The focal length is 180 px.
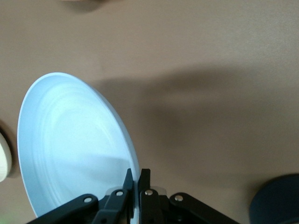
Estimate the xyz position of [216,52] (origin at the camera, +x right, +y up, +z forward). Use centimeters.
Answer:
(9.1, 8.4, 25.2)

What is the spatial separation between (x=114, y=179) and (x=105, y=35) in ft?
0.786

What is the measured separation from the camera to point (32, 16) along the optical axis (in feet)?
1.173

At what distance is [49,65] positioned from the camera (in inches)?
14.72

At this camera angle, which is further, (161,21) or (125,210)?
(161,21)

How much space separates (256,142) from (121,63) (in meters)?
0.247

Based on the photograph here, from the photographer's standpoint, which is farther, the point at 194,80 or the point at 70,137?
the point at 194,80

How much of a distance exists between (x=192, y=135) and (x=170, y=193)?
0.420ft

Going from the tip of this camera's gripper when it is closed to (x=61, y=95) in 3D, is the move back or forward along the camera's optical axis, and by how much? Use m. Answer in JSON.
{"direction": "forward", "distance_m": 0.026}

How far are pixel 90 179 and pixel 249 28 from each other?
0.887 feet

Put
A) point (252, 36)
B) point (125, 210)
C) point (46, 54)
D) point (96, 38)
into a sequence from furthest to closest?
point (46, 54), point (96, 38), point (252, 36), point (125, 210)

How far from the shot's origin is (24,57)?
39.5 centimetres

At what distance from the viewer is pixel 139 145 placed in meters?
0.339

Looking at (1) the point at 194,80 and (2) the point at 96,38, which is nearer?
(1) the point at 194,80

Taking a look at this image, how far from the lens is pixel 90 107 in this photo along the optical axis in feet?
0.593

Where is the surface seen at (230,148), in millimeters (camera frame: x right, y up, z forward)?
(124, -55, 278)

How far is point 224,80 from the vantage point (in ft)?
0.845

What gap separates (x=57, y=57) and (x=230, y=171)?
38.3 cm

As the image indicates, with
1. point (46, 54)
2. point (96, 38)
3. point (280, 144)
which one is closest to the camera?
point (280, 144)

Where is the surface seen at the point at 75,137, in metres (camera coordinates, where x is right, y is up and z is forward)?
(-0.084, -0.028, 0.203)

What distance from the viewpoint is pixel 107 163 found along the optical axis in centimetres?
18.9

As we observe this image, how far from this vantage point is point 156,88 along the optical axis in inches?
11.76

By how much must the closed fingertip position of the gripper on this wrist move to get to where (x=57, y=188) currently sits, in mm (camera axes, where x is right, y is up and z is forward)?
(-105, -35, 59)

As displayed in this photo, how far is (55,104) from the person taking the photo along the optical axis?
0.649ft

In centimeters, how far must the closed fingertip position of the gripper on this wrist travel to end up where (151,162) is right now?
17.9

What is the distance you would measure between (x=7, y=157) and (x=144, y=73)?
1.505 feet

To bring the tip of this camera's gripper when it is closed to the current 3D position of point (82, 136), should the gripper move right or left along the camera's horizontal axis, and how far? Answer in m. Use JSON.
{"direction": "left", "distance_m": 0.064}
